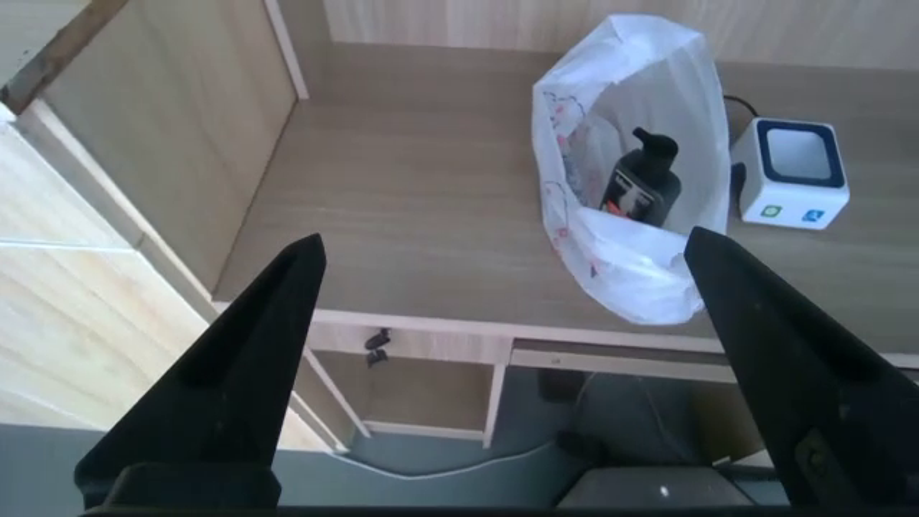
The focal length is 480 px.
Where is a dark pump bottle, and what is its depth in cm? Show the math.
Position in the image: (642, 188)
Endpoints: (615, 167), (679, 188)
Span in pixels = sqrt((679 - 615)^2 + (188 - 167)^2) = 67 px
True span ≈ 6.4 cm
Depth = focal length * true span / span in pixels = 480 * 6.4 / 67 = 45.9 cm
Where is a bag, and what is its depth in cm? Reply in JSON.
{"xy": [633, 79], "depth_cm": 61.0}
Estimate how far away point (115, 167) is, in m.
0.364
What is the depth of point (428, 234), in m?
0.550
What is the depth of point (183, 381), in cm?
8.2
